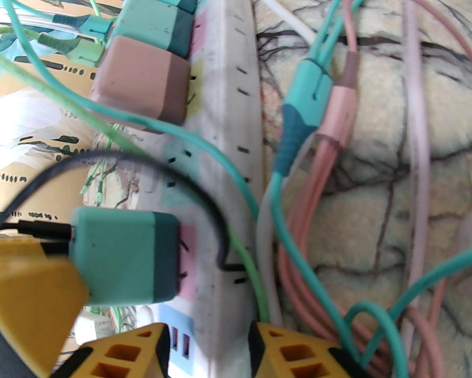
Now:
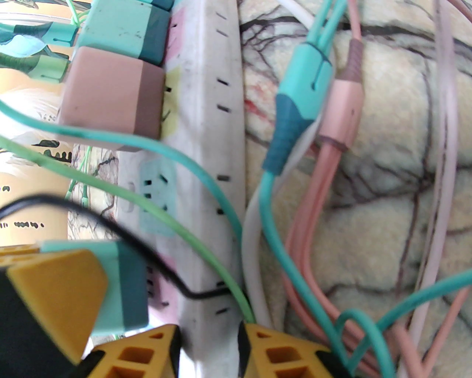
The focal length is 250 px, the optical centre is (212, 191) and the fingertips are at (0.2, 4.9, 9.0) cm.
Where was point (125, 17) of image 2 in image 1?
[154, 15]
